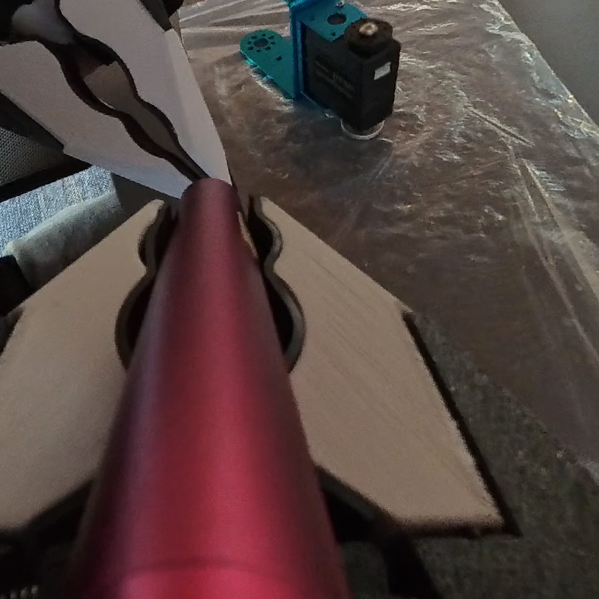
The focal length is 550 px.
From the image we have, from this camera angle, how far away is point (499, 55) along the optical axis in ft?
0.955

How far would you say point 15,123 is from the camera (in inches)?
7.43

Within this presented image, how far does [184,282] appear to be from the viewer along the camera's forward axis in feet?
0.279

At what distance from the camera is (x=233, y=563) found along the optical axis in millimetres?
45

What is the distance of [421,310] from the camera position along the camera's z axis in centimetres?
21.9

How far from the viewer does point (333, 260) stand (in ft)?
0.361

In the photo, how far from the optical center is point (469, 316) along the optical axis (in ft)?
0.712

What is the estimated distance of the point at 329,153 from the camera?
0.264 meters

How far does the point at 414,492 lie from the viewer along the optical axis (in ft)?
0.233
